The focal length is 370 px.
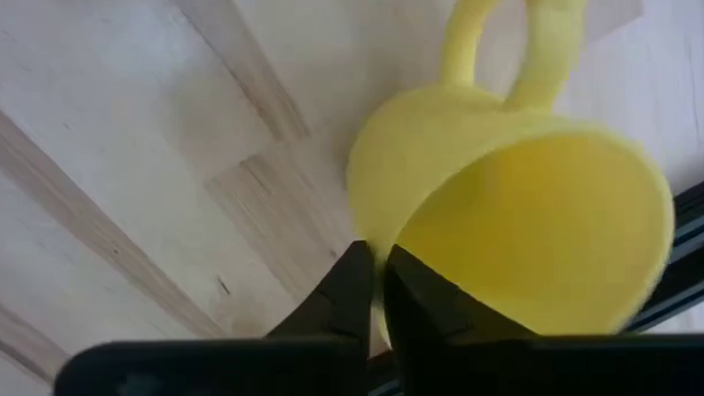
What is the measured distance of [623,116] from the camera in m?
0.192

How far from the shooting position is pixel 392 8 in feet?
0.497

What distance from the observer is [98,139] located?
0.500ft

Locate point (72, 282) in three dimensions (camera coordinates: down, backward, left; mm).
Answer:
(41, -177, 134)

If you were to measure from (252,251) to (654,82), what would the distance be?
21.9 centimetres

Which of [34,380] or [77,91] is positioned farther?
[34,380]

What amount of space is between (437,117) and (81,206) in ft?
0.511

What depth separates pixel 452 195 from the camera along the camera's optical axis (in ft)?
0.511

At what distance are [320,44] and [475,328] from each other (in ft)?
0.422

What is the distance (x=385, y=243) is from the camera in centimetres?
9.8

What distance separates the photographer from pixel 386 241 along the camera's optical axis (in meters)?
0.097

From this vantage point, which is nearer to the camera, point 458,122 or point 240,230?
point 458,122

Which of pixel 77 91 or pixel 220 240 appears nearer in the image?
pixel 77 91

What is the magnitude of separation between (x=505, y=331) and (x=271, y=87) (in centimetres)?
13.1

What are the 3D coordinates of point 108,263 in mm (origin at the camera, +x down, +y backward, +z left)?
(31, -176, 116)

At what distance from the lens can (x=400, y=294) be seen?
0.277ft

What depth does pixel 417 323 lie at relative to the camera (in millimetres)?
74
